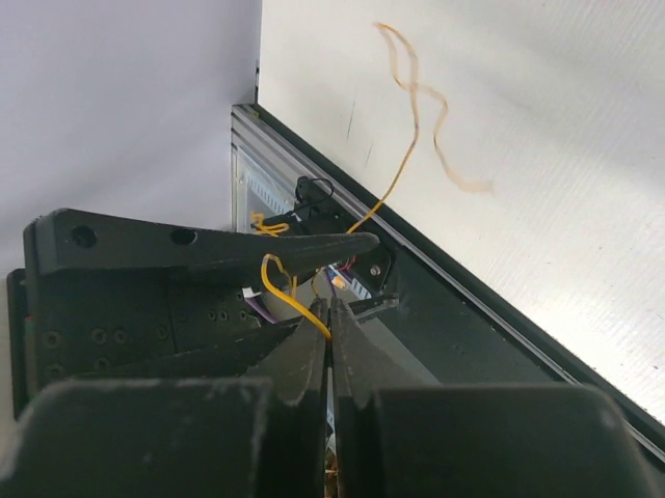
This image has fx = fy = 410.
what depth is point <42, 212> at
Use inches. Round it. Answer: 24 in
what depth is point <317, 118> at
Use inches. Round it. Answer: 21 in
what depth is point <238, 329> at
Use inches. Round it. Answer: 7 in
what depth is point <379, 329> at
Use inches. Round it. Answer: 23 in
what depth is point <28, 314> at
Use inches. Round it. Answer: 5 in
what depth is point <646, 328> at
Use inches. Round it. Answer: 12 in
